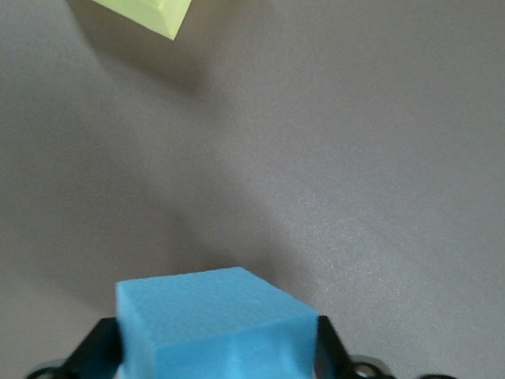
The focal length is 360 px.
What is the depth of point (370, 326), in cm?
18.2
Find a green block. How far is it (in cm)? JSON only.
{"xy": [155, 2], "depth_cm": 12.9}
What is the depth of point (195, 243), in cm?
17.4
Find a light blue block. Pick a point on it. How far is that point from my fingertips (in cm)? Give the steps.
Where the fingertips would meet: at (215, 325), depth ≈ 16.4 cm
Light blue block: at (219, 343), depth ≈ 10.7 cm
Forward = object depth - fingertip depth = 10.7 - 16.4 = -5.7 cm
Right of the fingertips ≈ 0.5 cm
Down from the fingertips ≈ -1.5 cm
Straight-line distance = √(forward² + right² + down²) = √((-5.7)² + 0.5² + (-1.5)²) = 5.9 cm
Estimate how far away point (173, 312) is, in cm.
12.1
